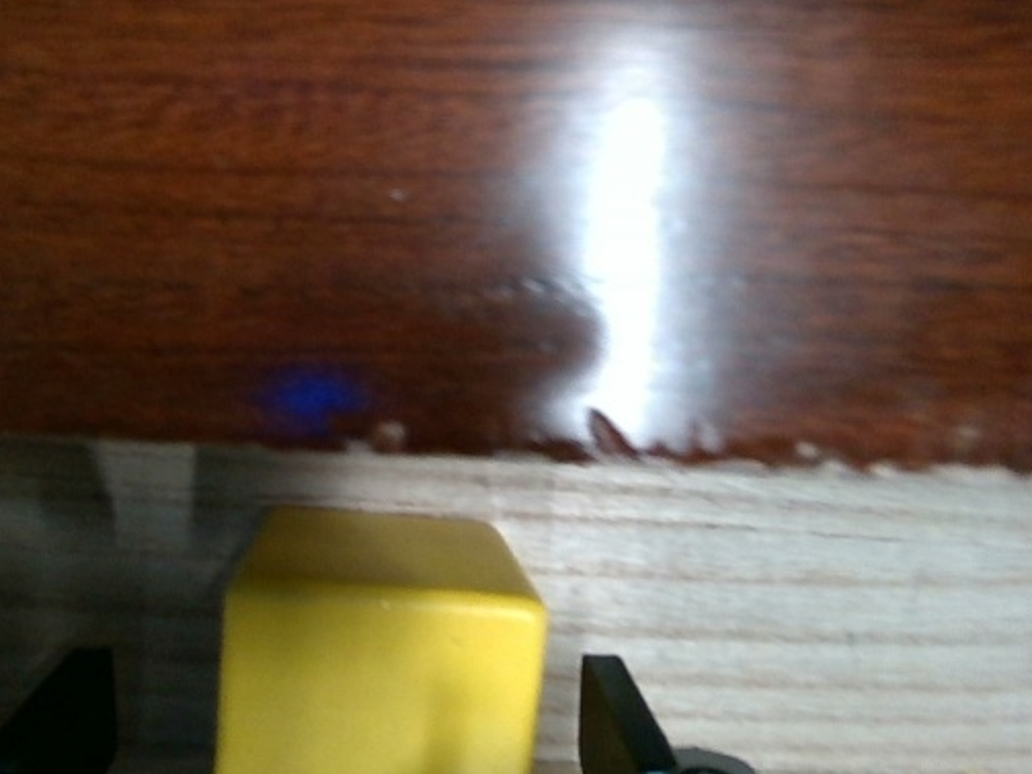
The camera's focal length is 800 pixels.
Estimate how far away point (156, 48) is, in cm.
7.9
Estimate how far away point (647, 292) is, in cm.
8.3
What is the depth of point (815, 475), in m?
0.175
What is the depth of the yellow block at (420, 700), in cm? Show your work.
True size ≈ 4.9 cm
Endpoints: (222, 689), (537, 708)
Size in pixels = √((537 − 222)² + (708 − 689)²) = 316 px
Depth = focal length × true size ÷ size in pixels = 800 × 4.9 ÷ 316 = 12.4 cm
